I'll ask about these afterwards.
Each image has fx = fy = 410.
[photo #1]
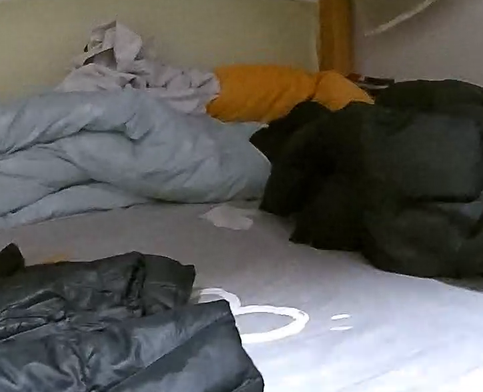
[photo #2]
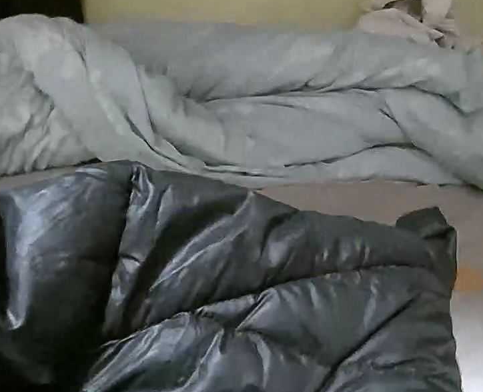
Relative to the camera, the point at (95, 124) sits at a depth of 613 millimeters.
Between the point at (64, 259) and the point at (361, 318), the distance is 108 millimeters.
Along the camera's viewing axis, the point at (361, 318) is 144 millimeters out.
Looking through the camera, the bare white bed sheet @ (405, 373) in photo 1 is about 294 millimeters away.
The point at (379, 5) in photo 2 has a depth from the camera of 819 millimeters.
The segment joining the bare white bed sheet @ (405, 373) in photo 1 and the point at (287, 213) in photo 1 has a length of 395 millimeters.
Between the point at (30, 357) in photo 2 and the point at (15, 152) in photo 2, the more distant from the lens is the point at (15, 152) in photo 2.
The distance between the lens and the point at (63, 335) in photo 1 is 231 millimeters.
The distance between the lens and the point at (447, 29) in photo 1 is 873 millimeters.
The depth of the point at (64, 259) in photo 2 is 125 millimeters.
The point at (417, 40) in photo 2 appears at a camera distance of 748 millimeters.
